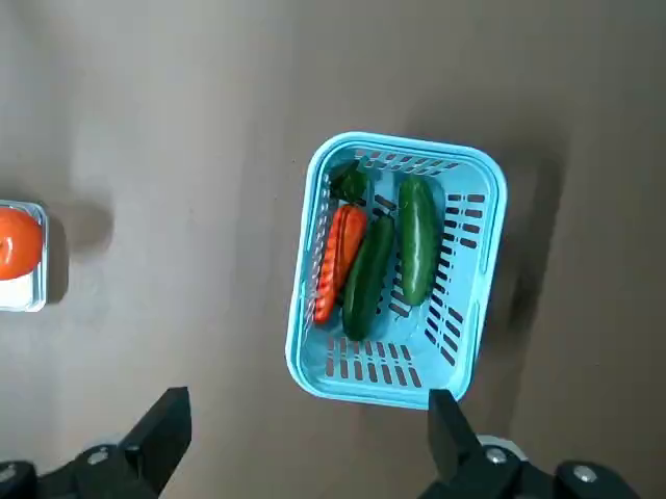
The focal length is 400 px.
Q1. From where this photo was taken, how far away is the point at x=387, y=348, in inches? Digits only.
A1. 21.2

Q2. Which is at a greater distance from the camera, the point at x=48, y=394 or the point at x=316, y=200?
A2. point at x=48, y=394

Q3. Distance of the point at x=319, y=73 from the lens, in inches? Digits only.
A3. 20.6

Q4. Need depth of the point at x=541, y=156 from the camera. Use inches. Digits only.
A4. 21.3

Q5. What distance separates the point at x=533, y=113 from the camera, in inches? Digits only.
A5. 21.0

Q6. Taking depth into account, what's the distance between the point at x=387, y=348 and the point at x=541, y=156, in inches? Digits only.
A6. 13.1

